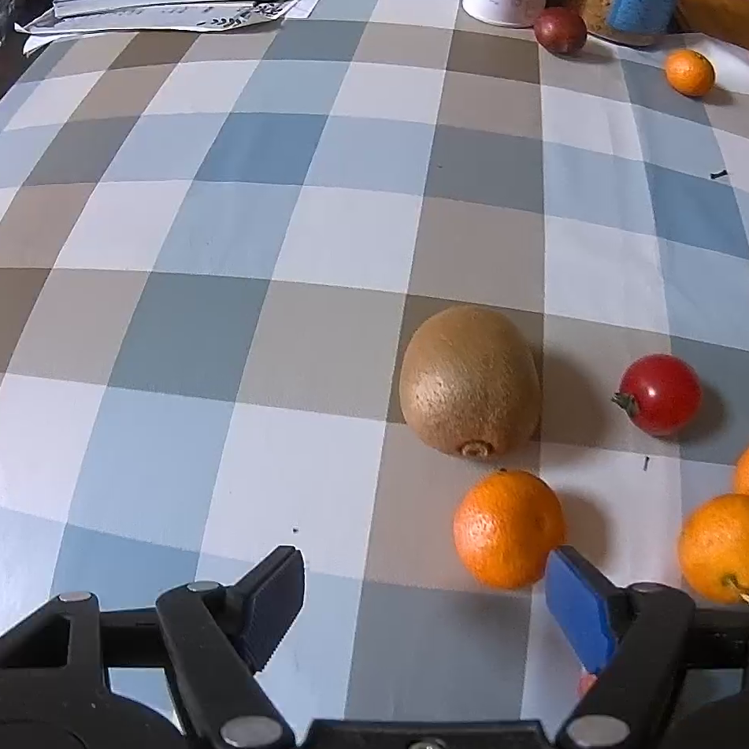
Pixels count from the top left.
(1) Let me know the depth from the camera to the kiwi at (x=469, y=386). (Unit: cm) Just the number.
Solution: 19.6
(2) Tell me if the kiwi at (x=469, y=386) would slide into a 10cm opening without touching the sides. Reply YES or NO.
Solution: YES
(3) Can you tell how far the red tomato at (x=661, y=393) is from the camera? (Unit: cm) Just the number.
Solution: 22.1
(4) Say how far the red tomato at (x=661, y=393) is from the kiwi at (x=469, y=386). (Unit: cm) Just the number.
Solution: 8.3
